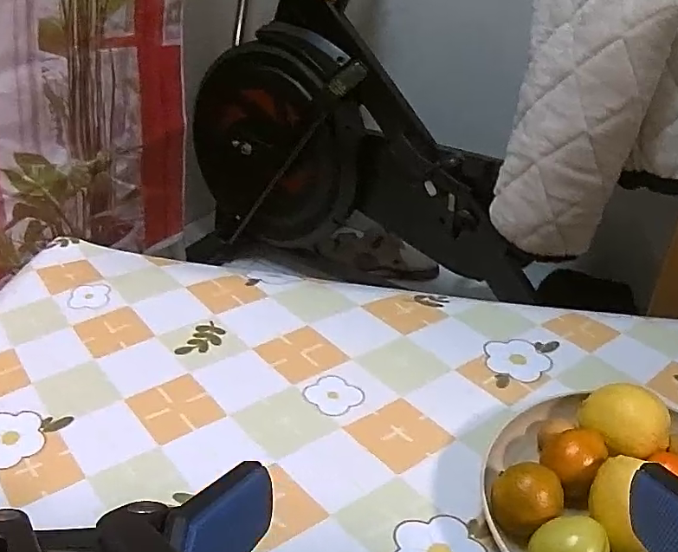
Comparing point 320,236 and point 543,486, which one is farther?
point 320,236

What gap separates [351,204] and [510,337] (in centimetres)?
84.8

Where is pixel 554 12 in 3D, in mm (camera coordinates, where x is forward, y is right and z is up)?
(838, 294, 383)

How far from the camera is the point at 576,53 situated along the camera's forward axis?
791mm

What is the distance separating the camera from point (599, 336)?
53.7cm

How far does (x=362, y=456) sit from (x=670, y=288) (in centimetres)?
50.7

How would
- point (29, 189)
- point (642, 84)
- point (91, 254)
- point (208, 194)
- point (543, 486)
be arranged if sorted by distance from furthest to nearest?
point (208, 194)
point (29, 189)
point (642, 84)
point (91, 254)
point (543, 486)

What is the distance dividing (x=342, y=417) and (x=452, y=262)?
0.854 meters

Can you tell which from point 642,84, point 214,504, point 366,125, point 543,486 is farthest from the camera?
point 366,125

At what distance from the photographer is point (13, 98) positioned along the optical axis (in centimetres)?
85.0

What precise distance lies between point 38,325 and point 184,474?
0.707ft

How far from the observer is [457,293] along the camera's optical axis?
1479 mm

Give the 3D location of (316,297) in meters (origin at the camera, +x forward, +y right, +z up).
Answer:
(0.570, -0.020, -0.019)

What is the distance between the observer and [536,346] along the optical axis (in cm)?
52.3

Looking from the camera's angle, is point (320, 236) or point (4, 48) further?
point (320, 236)

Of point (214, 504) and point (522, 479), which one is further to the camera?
point (522, 479)

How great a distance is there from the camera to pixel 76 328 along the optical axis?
510mm

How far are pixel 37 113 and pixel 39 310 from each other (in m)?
0.505

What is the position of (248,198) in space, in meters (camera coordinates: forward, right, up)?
(1.462, -0.209, 0.177)

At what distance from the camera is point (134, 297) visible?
55.2 centimetres

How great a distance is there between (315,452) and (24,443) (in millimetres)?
203

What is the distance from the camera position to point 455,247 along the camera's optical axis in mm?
1239

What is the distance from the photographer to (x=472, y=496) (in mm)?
383
